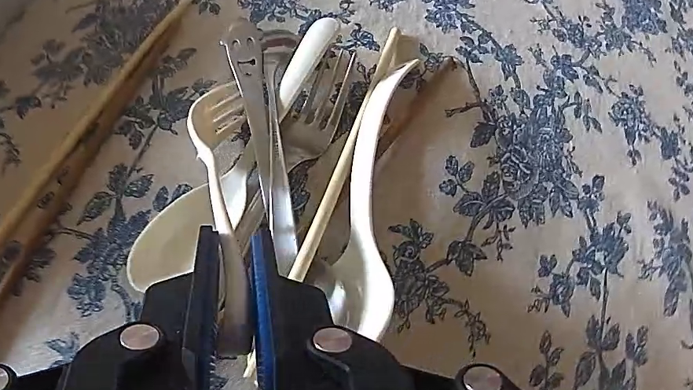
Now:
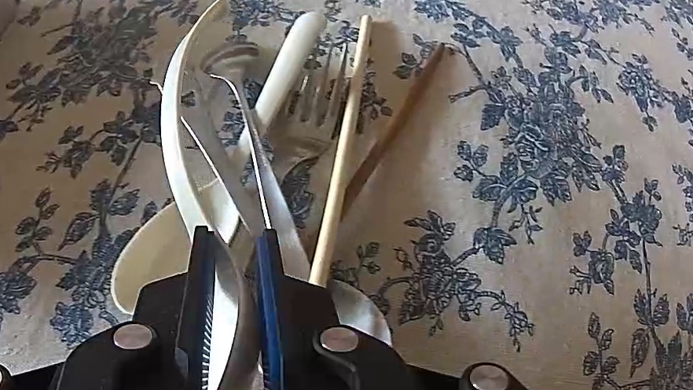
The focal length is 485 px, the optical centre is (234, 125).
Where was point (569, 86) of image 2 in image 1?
[561, 111]
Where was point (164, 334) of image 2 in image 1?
[170, 334]
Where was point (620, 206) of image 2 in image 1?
[589, 234]
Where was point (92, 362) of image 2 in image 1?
on the gripper
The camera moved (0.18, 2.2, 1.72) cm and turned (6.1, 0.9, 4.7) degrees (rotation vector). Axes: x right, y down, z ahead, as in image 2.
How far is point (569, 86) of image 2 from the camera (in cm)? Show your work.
Match in image 1: (561, 111)
Lens distortion: too large to triangulate
Depth: about 20.5 cm
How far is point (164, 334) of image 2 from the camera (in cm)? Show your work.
Match in image 1: (170, 334)
Lens distortion: too large to triangulate
Depth: about 8.3 cm
